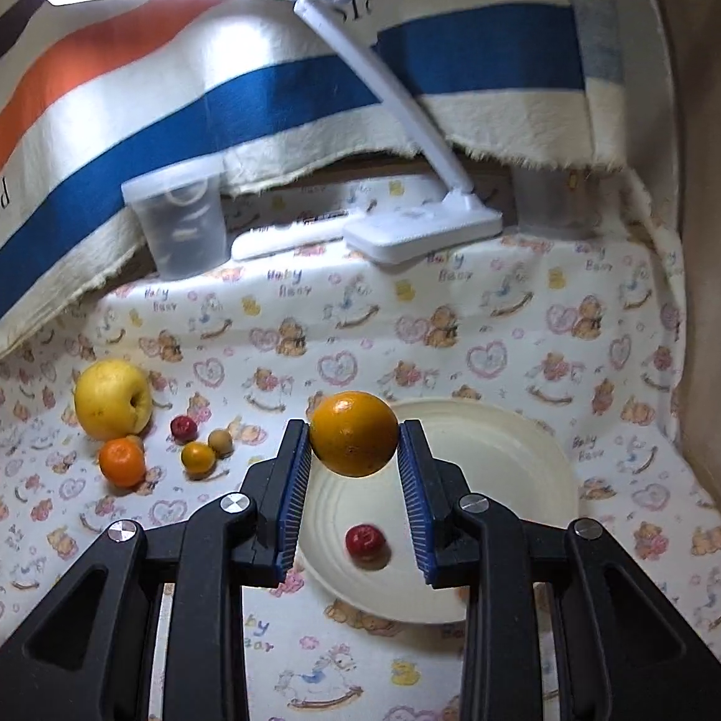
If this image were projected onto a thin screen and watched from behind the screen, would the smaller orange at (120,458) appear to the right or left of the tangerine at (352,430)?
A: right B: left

A

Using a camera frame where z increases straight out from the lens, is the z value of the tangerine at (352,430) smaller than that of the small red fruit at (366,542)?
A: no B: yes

B

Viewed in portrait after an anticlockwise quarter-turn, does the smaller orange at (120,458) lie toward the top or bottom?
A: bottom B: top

A

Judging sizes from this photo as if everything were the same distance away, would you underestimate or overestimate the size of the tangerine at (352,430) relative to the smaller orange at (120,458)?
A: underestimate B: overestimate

B

